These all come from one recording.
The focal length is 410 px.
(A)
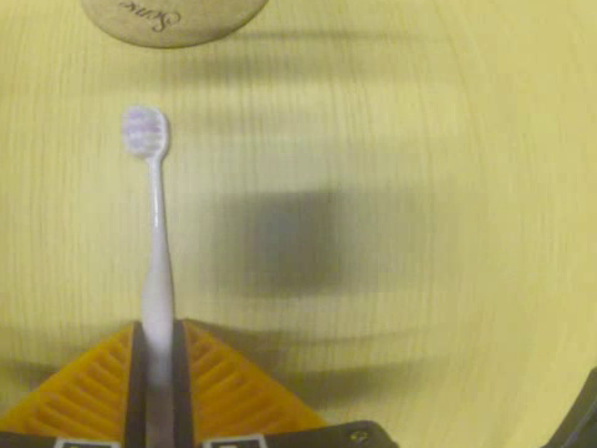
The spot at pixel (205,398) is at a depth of 0.100 metres.
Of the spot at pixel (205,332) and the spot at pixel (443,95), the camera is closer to the spot at pixel (205,332).
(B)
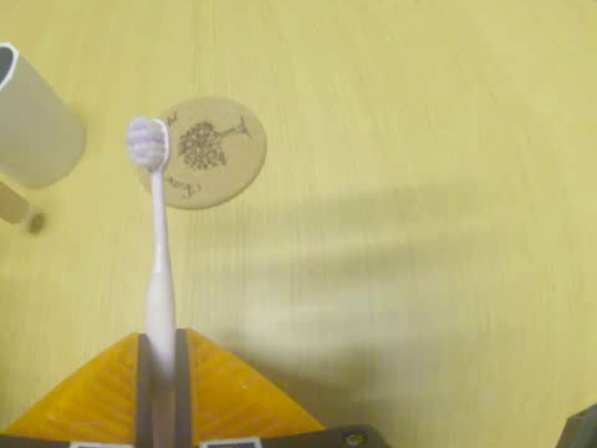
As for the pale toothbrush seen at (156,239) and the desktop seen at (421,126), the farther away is the desktop.
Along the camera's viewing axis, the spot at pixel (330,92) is 0.278 metres out.
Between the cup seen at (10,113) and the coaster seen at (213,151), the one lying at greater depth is the coaster.
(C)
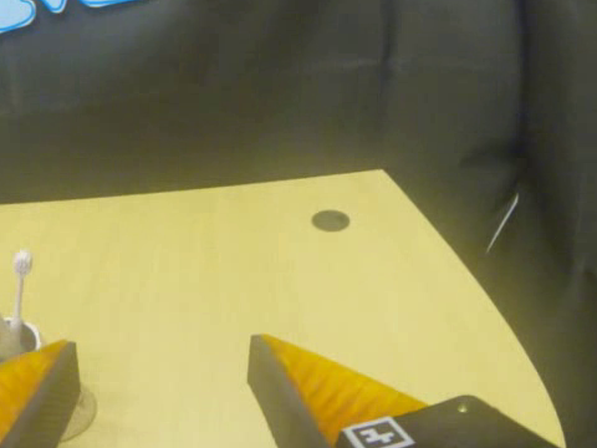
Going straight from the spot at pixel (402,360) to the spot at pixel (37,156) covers 0.694 metres.
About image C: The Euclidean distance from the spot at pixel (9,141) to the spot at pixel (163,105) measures 0.326 metres.
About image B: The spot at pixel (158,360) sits 0.130 metres from the camera.
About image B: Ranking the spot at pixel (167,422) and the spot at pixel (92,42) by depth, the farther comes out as the spot at pixel (92,42).
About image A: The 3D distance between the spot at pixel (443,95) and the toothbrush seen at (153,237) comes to 0.135 metres.
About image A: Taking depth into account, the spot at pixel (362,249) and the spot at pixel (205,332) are 0.066 metres apart.
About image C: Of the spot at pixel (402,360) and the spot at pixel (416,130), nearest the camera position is the spot at pixel (402,360).
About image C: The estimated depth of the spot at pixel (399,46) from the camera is 0.566 metres.
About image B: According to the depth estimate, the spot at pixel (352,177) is 0.250 metres from the camera.
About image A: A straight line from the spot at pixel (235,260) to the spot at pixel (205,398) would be 0.059 metres long.
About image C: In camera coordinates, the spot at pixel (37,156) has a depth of 0.612 metres.
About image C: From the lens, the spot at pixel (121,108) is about 0.578 metres away.
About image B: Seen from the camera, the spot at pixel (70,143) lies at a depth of 0.249 metres.
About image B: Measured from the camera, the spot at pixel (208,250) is 0.233 metres away.
